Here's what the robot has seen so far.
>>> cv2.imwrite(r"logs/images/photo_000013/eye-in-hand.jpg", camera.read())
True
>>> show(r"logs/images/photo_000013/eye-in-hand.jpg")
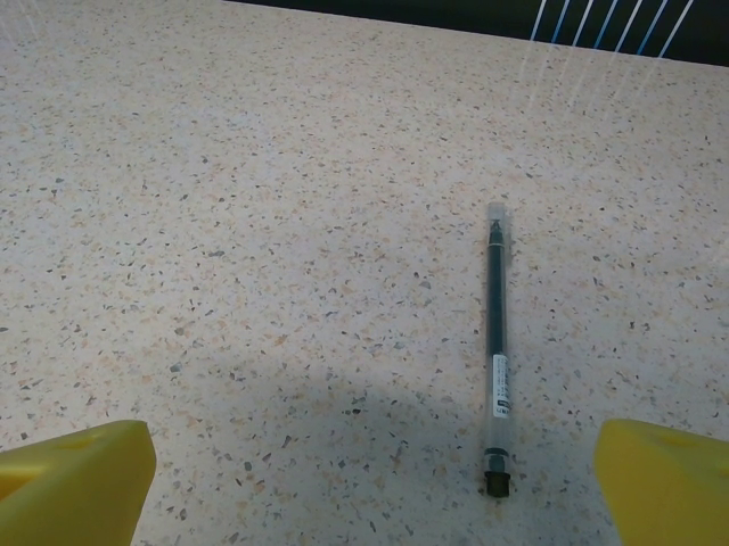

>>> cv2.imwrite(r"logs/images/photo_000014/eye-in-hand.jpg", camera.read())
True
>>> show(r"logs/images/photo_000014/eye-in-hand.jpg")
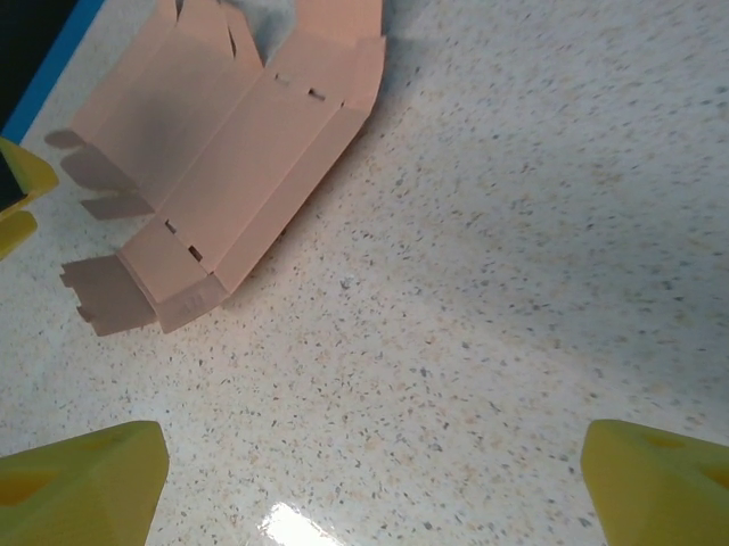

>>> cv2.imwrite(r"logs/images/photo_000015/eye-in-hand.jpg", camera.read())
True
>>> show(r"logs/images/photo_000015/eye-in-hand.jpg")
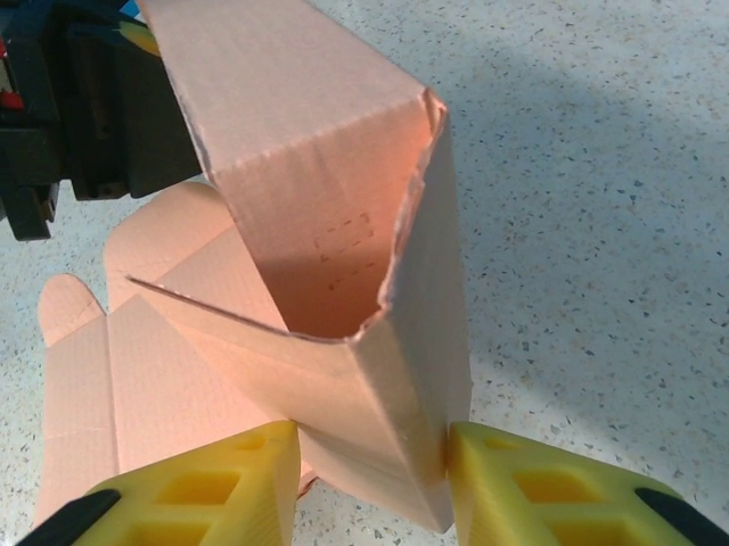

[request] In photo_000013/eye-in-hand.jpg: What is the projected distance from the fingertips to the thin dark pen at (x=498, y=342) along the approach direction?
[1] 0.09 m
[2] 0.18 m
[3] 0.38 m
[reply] 1
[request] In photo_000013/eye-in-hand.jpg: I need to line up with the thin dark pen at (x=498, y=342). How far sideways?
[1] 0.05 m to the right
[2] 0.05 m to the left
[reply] 1
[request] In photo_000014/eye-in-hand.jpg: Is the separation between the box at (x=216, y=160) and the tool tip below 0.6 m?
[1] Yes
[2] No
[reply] 1
